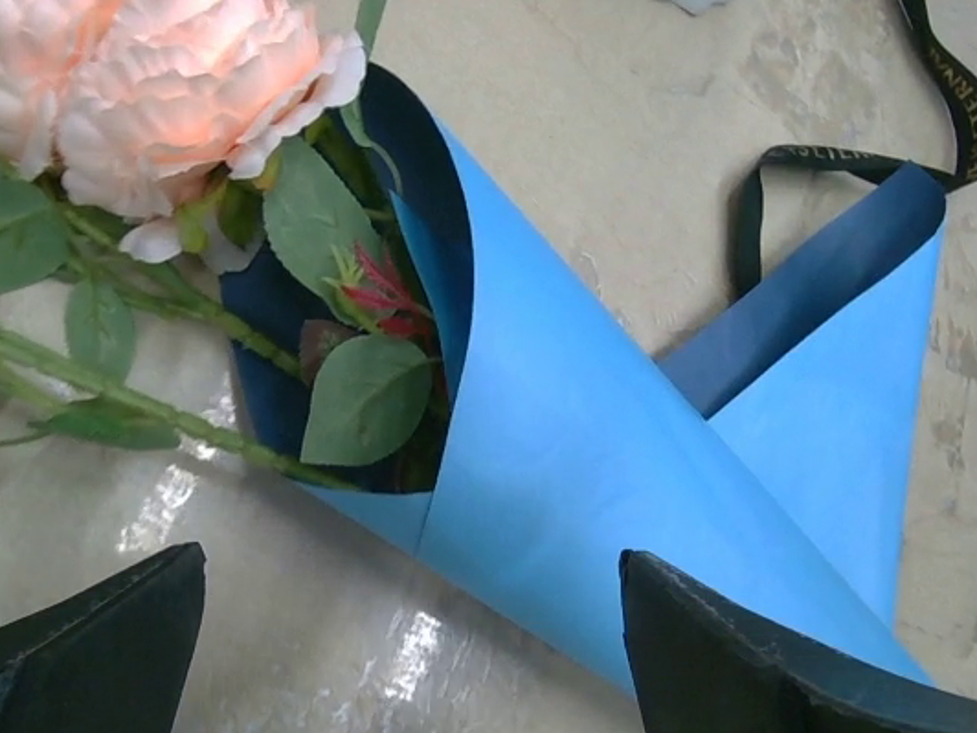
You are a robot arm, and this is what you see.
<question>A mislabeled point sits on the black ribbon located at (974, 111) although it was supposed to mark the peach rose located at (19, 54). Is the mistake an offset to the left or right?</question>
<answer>right</answer>
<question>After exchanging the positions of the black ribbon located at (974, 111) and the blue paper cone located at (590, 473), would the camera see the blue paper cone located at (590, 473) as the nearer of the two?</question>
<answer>no</answer>
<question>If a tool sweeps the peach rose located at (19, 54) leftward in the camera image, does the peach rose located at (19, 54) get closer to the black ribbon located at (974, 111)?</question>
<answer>no</answer>
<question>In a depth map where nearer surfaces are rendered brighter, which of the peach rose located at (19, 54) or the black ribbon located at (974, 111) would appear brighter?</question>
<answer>the peach rose</answer>
